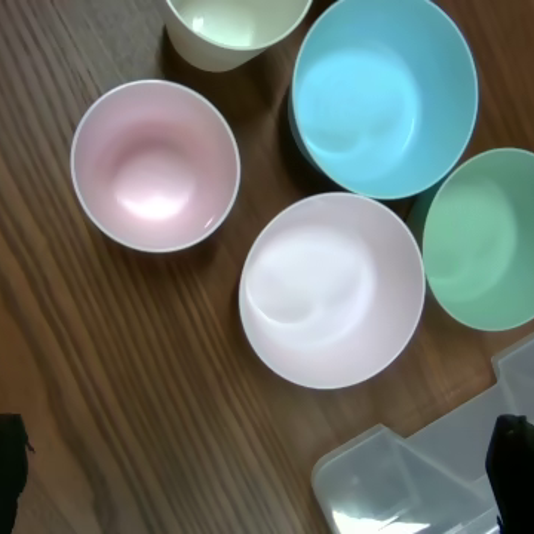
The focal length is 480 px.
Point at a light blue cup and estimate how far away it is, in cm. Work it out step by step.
Position in the image: (383, 116)
Edge pixels: (291, 99), (476, 99)
Size in pixels = 476 − 291 = 185 px
True size ≈ 11.4 cm
Distance from the camera = focal length × true size ÷ size in pixels = 480 × 11.4 ÷ 185 = 29.6 cm
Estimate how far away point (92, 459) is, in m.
0.314
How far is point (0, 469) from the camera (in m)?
0.086
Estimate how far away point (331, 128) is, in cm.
31.9
